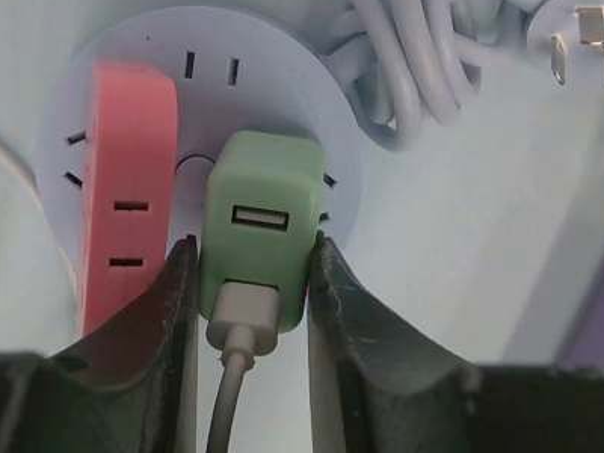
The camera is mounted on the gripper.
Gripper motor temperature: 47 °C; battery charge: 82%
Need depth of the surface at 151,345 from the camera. 8.1cm
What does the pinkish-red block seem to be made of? It seems to be made of plastic.
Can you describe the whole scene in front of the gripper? Two dark gripper fingers are closed around a green plug with a pale cable, held over a round, pale lavender power socket. A pinkish-red block with slots sits on the socket beside it. A bundle of pale cable lies near the top of the pale surface.
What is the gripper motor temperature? 47 °C
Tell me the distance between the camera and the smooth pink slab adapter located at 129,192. 12.2cm
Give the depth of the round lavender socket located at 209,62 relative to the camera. 14.8cm
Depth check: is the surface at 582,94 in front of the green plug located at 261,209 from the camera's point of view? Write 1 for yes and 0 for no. 0
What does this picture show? It shows a gripper with dark fingers holding a green plug above a round power socket, next to a pinkish-red block.
